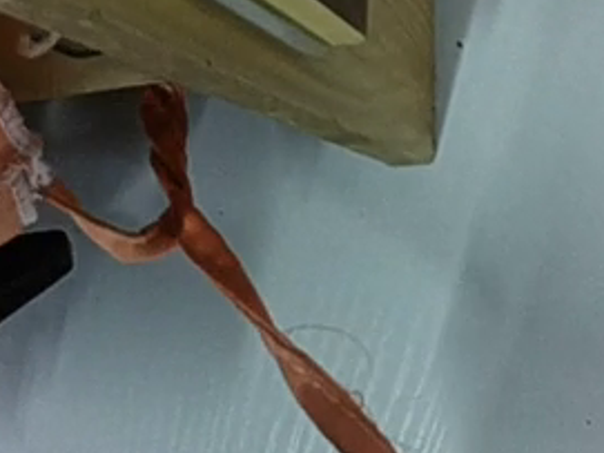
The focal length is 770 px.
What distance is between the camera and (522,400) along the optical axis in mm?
154

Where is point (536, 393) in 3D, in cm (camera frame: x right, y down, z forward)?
(4.8, 3.6, 15.3)

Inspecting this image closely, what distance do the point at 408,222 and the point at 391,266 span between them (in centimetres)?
1.1

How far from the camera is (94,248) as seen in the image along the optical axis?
214mm

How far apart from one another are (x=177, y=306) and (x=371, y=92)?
90 mm

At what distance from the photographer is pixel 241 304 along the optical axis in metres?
0.185

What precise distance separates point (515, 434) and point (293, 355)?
54 millimetres

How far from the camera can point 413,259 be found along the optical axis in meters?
0.168

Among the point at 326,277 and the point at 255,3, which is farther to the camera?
the point at 326,277

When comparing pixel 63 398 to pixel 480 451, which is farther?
pixel 63 398

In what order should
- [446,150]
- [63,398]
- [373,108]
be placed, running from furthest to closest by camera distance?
[63,398] → [446,150] → [373,108]

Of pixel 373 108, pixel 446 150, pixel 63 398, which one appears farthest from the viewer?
pixel 63 398

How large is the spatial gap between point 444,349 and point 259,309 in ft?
0.155

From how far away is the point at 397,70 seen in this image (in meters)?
0.146

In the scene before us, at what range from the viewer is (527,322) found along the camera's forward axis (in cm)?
15.5

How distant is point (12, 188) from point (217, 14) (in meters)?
0.036

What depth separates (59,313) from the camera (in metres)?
0.220

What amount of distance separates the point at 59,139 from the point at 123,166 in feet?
0.095

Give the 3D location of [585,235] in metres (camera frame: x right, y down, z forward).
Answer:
(0.058, 0.002, 0.150)

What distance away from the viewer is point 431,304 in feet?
0.542

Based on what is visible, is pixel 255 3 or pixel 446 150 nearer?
pixel 255 3

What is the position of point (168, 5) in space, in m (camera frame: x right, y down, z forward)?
(-0.016, -0.025, 0.084)

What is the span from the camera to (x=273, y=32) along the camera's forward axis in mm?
102
